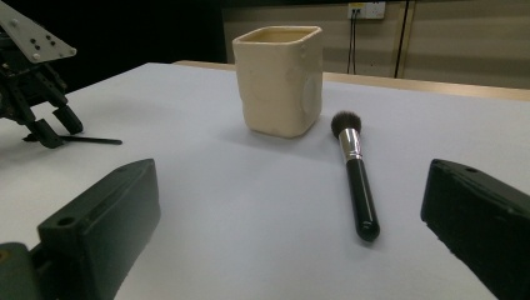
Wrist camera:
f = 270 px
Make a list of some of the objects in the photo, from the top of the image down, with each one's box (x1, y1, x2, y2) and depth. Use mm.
cream ceramic cup: [232, 26, 322, 138]; 267 mm
black makeup brush: [331, 111, 380, 241]; 291 mm

